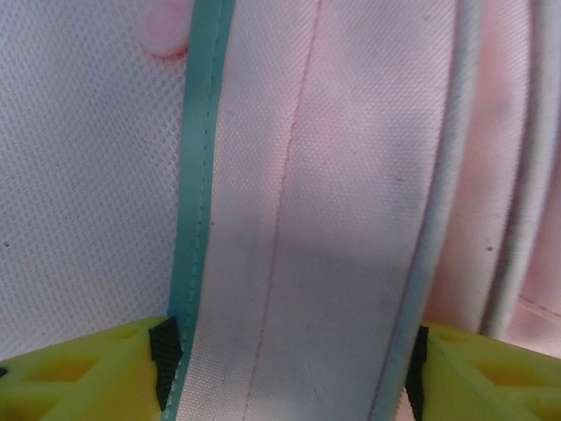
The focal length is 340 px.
the spot at pixel [358, 96] further than 0.044 metres from cam
Write 1 for yes and 0 for no.
Answer: 1
What's the range from the camera to the spot at pixel [363, 39]?
Answer: It's about 0.080 metres away.
Camera distance of the spot at pixel [50, 99]?
Answer: I'd say 0.089 metres.
distance from camera to the spot at pixel [3, 100]?
Answer: 0.090 metres, roughly.
Not the pixel distance, the real one: how far is the spot at pixel [363, 39] from the spot at pixel [57, 360]?
Answer: It comes to 0.097 metres.
what is distance of the spot at pixel [85, 297] to the camera
Answer: The spot at pixel [85, 297] sits about 0.096 metres away.
The spot at pixel [530, 303]: more than 0.12 metres from the lens or not? Write 1 for yes and 0 for no.
Answer: 0
Tell me the distance from the viewpoint to the spot at pixel [57, 360].
Answer: 0.069 metres, roughly.
